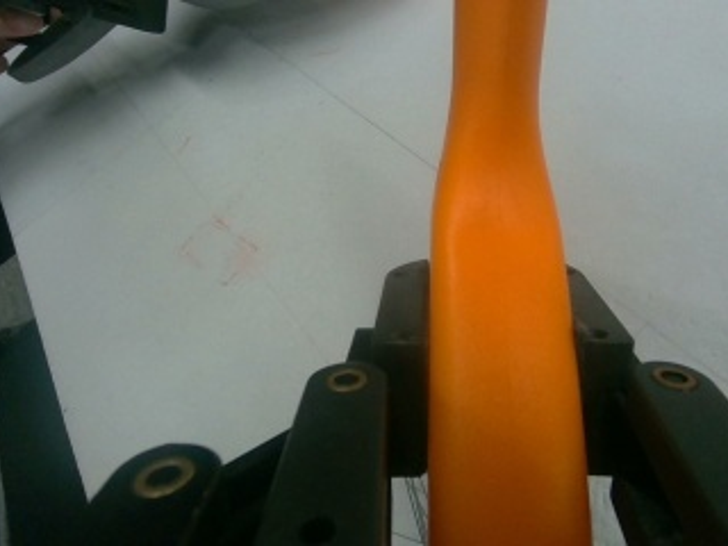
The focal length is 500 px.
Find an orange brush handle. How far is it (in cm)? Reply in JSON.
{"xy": [508, 467], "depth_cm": 6.8}
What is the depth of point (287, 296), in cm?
21.8
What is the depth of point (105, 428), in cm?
21.3
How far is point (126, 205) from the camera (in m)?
0.285
